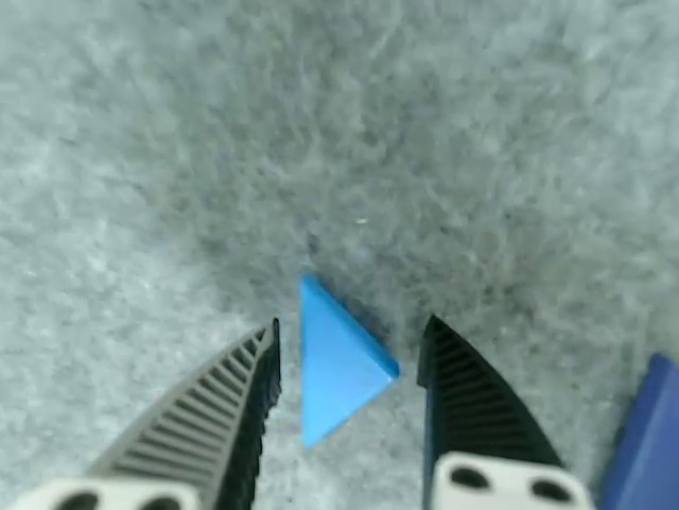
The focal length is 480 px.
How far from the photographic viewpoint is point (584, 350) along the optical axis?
0.124 metres

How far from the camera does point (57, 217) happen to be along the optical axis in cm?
11.9

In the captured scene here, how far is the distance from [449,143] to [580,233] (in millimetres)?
39

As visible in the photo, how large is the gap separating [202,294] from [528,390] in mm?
90

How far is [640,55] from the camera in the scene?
0.103 meters

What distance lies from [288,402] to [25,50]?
0.347 feet

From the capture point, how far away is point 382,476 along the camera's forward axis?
138mm

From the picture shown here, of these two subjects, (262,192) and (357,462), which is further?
(357,462)

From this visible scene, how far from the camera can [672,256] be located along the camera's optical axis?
11.6 cm

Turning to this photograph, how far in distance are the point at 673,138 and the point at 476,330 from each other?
0.204 feet

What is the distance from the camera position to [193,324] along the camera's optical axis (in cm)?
12.6

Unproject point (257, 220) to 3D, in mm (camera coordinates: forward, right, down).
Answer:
(117, -20, -9)

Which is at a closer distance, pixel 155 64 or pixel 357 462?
pixel 155 64

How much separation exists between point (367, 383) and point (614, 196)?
0.073m

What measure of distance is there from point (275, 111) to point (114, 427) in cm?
9.9

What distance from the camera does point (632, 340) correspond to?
0.123 m

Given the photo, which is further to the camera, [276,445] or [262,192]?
[276,445]

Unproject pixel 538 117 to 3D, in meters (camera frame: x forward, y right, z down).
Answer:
(0.107, 0.045, -0.031)

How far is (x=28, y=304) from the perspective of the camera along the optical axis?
12.6 cm

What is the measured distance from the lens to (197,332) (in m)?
0.127

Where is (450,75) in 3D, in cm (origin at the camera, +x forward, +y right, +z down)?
(10.5, 2.5, -4.0)
